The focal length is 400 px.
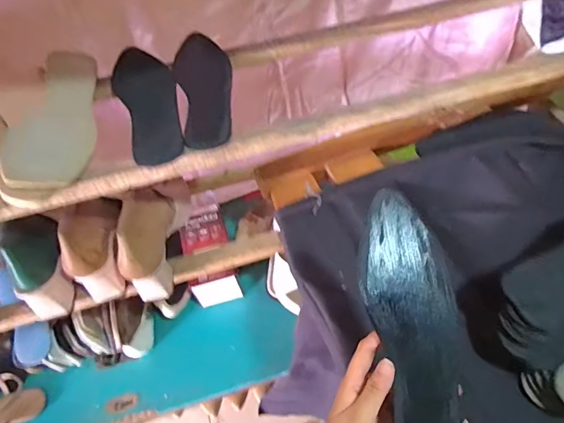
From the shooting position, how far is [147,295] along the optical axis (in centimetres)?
58.3

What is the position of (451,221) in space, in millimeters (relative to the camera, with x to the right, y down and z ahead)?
(267, 19, 605)

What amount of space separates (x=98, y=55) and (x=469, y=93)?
2.125 ft

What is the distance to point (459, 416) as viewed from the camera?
1.017 ft

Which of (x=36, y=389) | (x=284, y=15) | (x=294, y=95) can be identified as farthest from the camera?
(x=294, y=95)

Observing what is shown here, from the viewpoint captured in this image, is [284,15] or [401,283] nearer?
[401,283]

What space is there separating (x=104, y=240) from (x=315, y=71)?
670 millimetres

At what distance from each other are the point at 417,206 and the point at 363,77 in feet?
1.784

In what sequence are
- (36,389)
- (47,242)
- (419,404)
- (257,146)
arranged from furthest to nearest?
(36,389), (47,242), (257,146), (419,404)

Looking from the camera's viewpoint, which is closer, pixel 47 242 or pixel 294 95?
pixel 47 242

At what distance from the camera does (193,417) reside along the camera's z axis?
1.266 meters

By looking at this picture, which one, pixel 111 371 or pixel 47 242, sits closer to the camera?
pixel 47 242

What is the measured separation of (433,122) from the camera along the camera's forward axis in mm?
723

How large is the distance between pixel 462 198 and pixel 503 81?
0.594 feet

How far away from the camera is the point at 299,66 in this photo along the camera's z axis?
1.012 metres

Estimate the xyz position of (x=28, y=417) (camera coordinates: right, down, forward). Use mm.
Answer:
(-492, 407, 768)

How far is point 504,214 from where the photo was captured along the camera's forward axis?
58.7 centimetres

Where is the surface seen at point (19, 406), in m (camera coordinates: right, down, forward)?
(-0.509, 0.385, 0.772)

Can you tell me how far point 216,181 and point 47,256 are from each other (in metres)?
0.299

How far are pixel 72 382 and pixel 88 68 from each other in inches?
23.79

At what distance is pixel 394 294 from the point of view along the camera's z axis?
1.061ft

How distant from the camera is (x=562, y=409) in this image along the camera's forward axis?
0.399 metres

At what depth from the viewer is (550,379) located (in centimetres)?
41.1
